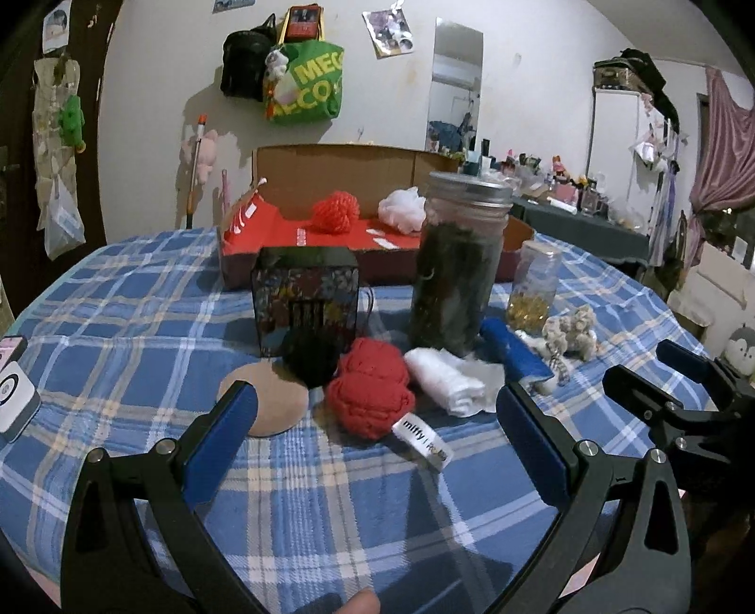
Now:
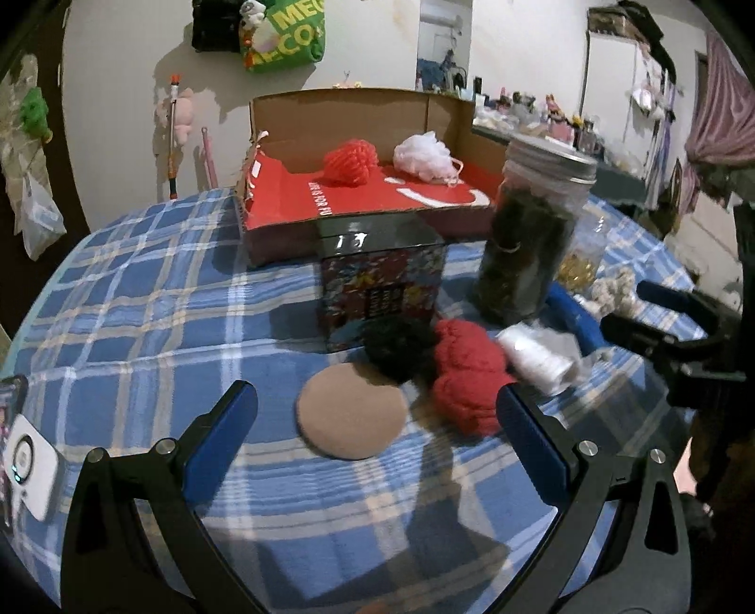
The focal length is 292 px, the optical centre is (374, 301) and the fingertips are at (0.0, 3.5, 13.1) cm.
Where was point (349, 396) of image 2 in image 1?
[260, 387]
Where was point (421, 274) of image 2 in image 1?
[337, 293]
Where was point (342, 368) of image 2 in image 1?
[264, 365]
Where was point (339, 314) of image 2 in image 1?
[267, 320]
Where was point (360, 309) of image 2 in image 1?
[285, 319]
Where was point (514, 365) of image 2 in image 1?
[417, 379]
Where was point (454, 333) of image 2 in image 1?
[361, 346]
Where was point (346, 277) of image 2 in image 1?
[271, 288]
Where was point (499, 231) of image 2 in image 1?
[422, 262]
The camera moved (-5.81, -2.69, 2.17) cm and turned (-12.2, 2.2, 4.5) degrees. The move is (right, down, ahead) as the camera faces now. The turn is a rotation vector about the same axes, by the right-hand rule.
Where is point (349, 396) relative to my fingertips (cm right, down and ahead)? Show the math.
Same point in image 1: (260, 387)
Lens distortion: too large to triangulate
Estimated depth ≈ 14.0 cm
Right of the camera ≈ -1.3 cm
Down from the camera ≈ 4.8 cm
Offset = (right, down, depth) − fingertips = (-1.3, 4.8, 14.0) − (0.0, 3.5, 13.1) = (-1.3, 1.3, 0.9) cm
Would the fingertips close on that exact spot? maybe
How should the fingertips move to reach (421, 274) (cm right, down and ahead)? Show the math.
Same point in image 1: (337, 293)
Lens distortion: small
Corrected for the turn = (337, 293) rotated by (12.2, -2.2, -4.5) degrees = (321, 233)
Shift in x = 321 − 421 = -100 px
Pixels from centre = 321 − 374 = -53 px
Depth = (focal length × move right − pixels from centre × move ahead) / shift = (292 × (-5.81) − (-53) × 2.17) / (-100) = (-1696.52 − (-115.01)) / (-100) = -1581.51 / (-100) = 15.8 cm
Right of the camera = (x − centre x) × depth / focal length = (421 − 374) × 15.8 / 292 = 2.5 cm
Down from the camera = (y − centre y) × depth / focal length = (274 − 301) × 15.8 / 292 = -1.5 cm
Offset = (right, down, depth) − fingertips = (2.5, -1.5, 15.8) − (0.0, 3.5, 13.1) = (2.5, -5.0, 2.7) cm
Would the fingertips close on that exact spot? no
